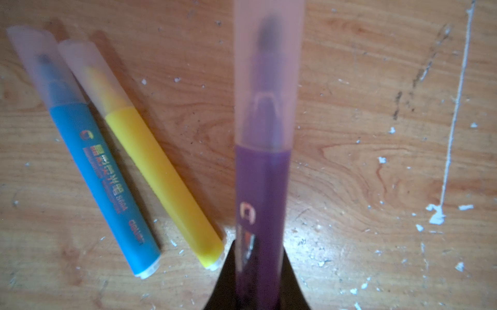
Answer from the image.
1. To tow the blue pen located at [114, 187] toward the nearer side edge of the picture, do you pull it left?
Yes.
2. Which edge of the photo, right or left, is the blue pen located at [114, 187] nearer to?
Left.
